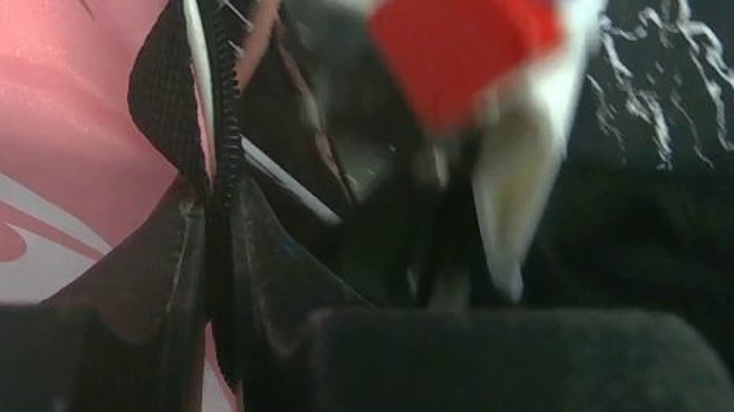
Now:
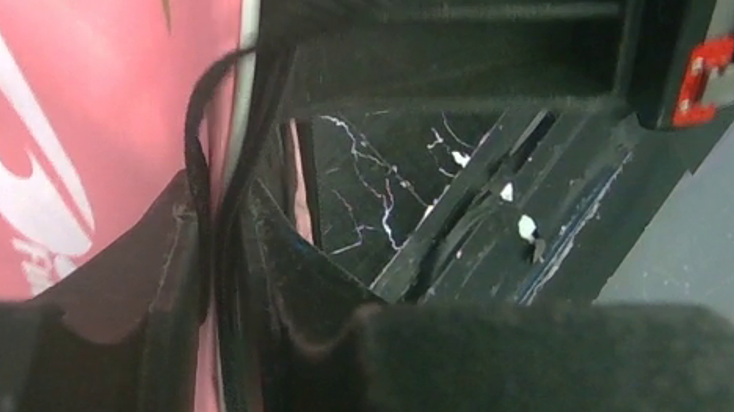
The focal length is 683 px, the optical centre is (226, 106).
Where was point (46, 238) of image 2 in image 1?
hidden
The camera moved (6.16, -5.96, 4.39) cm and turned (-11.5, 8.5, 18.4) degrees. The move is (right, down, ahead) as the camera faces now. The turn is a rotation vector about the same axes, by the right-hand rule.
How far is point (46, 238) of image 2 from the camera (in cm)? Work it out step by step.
Same point in image 1: hidden, so can't triangulate
Depth ≈ 28.7 cm
